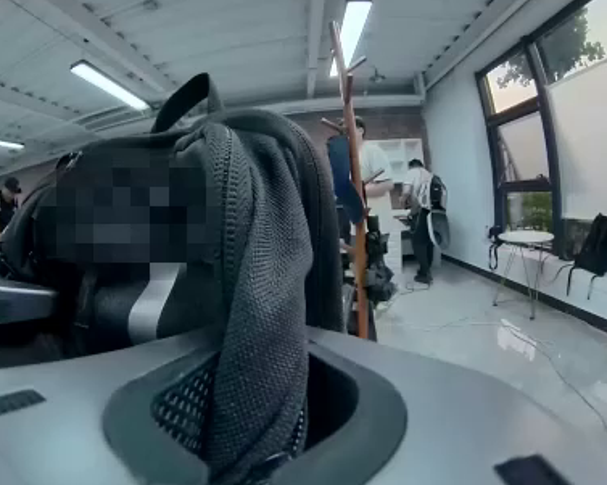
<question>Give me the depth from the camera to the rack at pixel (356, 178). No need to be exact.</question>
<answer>75 cm</answer>
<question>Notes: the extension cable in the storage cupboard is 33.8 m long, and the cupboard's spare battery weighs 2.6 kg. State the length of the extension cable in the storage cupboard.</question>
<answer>33.8 m</answer>
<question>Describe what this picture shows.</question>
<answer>A black backpack sits close to the camera in a bright room with a wooden coat stand, windows along the right, and people in the background.</answer>
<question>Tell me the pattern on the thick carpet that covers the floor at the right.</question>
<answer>There's no carpet; the floor is smooth and shiny.</answer>
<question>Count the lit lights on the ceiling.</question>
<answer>Three.</answer>
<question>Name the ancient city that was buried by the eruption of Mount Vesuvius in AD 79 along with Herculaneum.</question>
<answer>Pompeii was buried along with Herculaneum by that eruption.</answer>
